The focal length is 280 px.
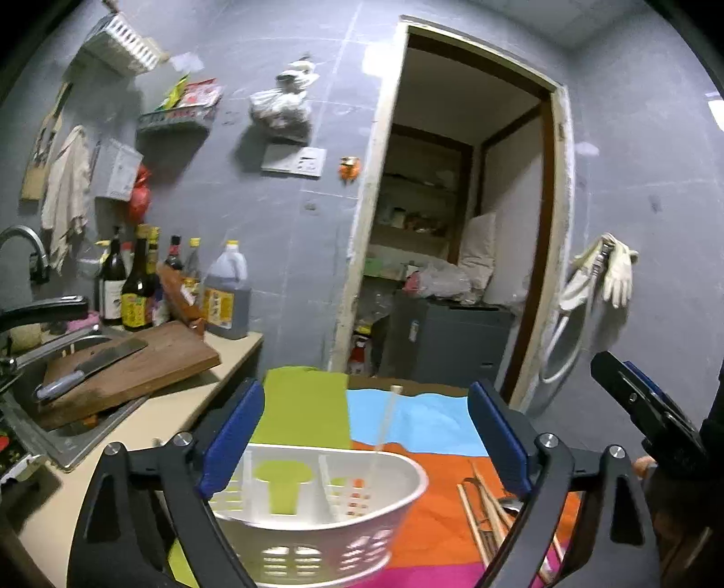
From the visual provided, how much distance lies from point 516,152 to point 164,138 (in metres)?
1.779

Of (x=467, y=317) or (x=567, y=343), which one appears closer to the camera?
(x=567, y=343)

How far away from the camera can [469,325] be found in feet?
3.994

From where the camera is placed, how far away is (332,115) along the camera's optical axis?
2.199 feet

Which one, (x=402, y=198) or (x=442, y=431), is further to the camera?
(x=402, y=198)

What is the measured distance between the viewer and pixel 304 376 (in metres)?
0.531

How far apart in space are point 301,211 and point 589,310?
37.24 inches

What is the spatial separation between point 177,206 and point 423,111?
1939mm

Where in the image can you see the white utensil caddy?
(398,502)

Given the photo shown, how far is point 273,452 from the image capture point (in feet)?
0.590

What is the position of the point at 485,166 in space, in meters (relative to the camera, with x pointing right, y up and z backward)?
(0.909, 1.038, -1.752)

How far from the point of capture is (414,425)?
0.420 meters

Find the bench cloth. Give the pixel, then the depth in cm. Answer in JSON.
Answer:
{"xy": [435, 520], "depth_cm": 23.8}

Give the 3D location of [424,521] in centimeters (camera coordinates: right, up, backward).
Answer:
(6.8, -24.2, -23.6)

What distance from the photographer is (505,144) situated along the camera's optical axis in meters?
1.452

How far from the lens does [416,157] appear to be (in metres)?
1.954

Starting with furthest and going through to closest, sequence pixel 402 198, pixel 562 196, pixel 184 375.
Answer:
1. pixel 402 198
2. pixel 562 196
3. pixel 184 375

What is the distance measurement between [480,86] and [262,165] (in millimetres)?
1568

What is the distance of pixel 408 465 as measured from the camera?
0.182 meters
